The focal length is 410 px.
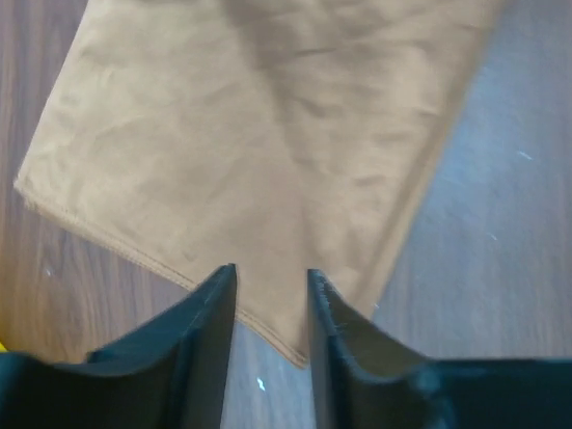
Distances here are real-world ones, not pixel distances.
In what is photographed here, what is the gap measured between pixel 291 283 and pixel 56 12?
250mm

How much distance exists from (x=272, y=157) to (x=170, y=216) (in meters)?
0.078

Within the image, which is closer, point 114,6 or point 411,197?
point 411,197

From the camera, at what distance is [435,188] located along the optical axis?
0.236 metres

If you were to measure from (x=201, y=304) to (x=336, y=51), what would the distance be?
195mm

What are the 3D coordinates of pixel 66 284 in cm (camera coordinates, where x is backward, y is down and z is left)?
(-28.5, 4.9, 15.3)

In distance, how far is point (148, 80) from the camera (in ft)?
0.888

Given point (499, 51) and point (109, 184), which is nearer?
point (499, 51)

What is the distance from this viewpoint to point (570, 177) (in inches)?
8.73

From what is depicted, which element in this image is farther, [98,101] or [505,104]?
[98,101]

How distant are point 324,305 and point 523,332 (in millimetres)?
182

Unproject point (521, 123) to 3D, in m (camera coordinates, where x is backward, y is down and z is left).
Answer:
(-0.226, -0.052, -0.135)

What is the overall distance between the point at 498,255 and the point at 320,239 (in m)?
0.104

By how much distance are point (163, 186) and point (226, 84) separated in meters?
0.078

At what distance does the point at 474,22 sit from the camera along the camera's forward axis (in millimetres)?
230

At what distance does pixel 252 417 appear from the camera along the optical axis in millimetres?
259

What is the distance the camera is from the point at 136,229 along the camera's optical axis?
273 millimetres

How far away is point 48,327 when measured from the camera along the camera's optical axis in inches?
11.33

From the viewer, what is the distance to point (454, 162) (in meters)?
0.234

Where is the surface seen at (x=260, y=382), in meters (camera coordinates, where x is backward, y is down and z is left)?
(-0.258, 0.107, 0.017)

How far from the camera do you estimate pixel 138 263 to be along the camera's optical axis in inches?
10.75
